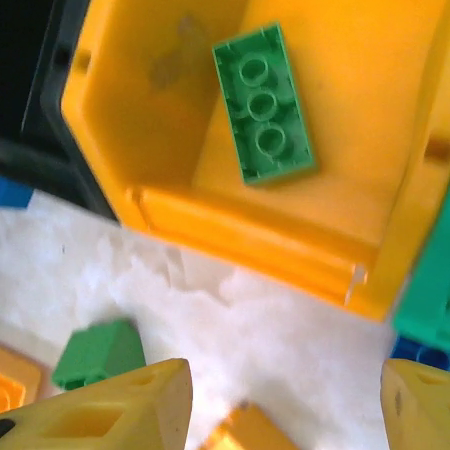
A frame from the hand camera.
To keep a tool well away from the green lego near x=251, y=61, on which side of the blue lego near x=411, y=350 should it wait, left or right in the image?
right

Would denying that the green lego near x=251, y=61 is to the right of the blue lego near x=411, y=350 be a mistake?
no

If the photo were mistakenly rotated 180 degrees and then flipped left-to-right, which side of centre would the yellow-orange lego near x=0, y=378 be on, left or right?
left

